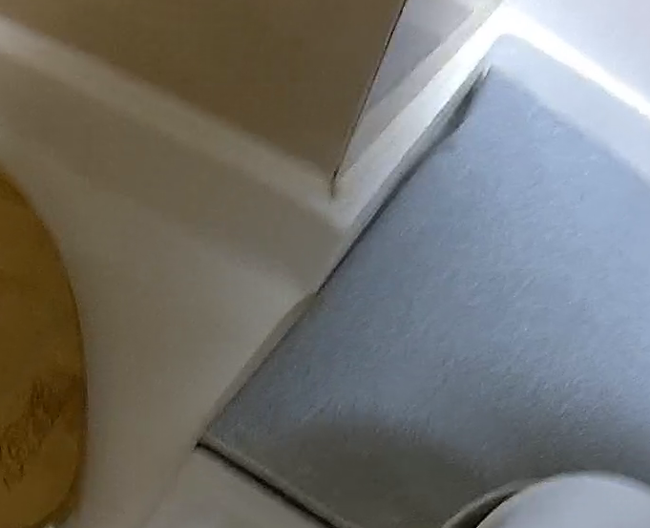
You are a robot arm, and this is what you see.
**Question:** In this picture, how far from the camera is the point at 394,407 in inches?
**Answer:** roughly 12 inches

**Question:** Is distance camera to the point at 334,325 smaller than 10 inches? (yes/no)
**Answer:** no

**Question:** Give an estimate of the distance between the point at 394,407 and the point at 430,194. (Unit: inches)
**Answer:** roughly 5 inches

**Question:** How far is the point at 130,264 from the point at 334,325 in inches?
**Answer:** roughly 4 inches

